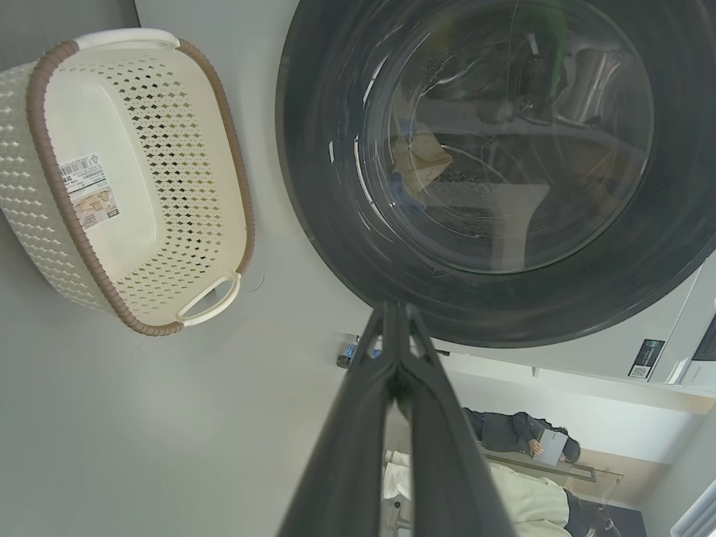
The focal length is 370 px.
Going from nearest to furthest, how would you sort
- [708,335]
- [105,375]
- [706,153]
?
[706,153], [708,335], [105,375]

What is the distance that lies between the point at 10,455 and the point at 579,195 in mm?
689

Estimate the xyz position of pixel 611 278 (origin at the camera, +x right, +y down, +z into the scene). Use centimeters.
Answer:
(27.1, 1.2, 36.5)

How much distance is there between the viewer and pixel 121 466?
1.846 ft

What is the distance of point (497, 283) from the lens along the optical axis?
1.450 feet

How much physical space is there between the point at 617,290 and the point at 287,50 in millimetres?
418

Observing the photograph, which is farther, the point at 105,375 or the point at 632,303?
the point at 105,375

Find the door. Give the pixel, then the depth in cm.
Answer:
[703, 222], 29.8 cm

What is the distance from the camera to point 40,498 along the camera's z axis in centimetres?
45.3

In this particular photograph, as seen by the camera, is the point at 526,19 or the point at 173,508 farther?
the point at 173,508

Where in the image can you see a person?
(523, 435)

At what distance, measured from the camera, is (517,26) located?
1.076ft

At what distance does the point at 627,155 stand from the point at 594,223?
78mm

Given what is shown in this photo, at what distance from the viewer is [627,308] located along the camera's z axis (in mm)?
353

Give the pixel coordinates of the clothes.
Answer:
(425, 159)

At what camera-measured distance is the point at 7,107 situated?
0.261 metres

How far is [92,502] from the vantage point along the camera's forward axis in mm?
520

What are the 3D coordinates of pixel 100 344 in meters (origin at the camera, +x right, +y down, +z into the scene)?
(-0.341, 0.102, 0.514)

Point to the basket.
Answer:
[138,179]

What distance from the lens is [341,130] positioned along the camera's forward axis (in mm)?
429

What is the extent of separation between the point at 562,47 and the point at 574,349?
0.352 m
